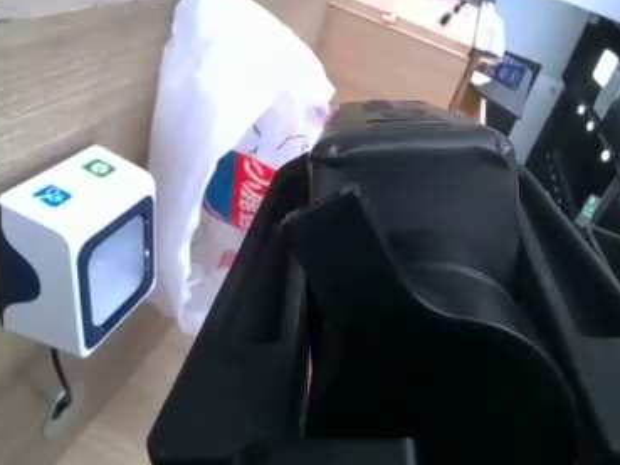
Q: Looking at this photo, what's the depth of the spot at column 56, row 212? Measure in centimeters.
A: 35.2
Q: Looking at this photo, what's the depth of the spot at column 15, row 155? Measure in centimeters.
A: 35.1
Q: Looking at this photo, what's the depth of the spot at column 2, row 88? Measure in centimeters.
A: 31.7
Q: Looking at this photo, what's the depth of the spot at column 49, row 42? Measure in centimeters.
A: 33.6
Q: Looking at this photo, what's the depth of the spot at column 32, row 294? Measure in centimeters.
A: 37.8
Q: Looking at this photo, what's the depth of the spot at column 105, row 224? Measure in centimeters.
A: 37.2
